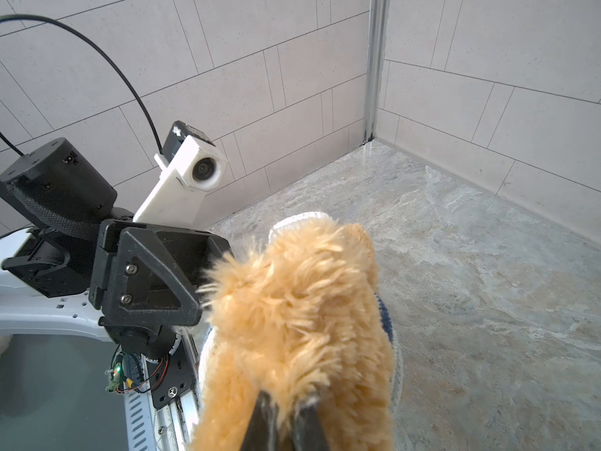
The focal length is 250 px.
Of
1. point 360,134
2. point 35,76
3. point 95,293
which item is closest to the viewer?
point 95,293

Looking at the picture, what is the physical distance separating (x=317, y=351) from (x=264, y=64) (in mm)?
672

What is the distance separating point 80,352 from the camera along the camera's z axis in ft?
1.496

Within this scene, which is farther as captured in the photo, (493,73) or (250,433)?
(493,73)

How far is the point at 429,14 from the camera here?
61.6 cm

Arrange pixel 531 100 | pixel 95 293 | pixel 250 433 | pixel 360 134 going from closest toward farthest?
pixel 250 433 < pixel 95 293 < pixel 531 100 < pixel 360 134

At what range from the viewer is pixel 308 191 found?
0.716m

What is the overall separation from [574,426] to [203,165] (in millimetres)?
529

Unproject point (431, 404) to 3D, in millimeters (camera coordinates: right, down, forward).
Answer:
(184, 239, 362)

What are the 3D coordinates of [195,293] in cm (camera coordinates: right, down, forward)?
(-6.7, 4.0, 15.2)

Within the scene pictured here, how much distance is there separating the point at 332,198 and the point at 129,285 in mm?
565

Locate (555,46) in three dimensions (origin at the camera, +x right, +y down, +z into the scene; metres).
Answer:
(0.416, -0.274, 0.483)

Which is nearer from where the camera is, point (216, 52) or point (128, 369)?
point (128, 369)

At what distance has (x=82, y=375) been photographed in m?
0.424

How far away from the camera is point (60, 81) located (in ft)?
1.424

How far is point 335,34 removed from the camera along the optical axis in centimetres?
67.6

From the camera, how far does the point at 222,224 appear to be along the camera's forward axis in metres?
0.667

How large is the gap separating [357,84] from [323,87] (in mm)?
119

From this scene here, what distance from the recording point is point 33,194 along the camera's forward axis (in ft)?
0.606

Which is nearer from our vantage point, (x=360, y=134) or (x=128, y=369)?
(x=128, y=369)

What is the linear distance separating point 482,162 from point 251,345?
737 mm

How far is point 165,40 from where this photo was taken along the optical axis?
494 mm

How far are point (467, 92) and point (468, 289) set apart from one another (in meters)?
0.411
